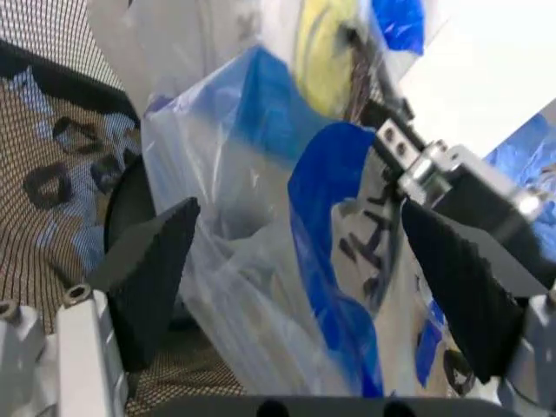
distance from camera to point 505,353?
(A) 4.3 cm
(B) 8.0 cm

B

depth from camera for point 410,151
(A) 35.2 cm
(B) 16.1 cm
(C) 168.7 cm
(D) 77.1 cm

B

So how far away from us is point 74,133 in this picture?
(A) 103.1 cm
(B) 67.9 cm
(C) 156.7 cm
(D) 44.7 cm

D

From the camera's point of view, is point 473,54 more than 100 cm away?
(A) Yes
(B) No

B

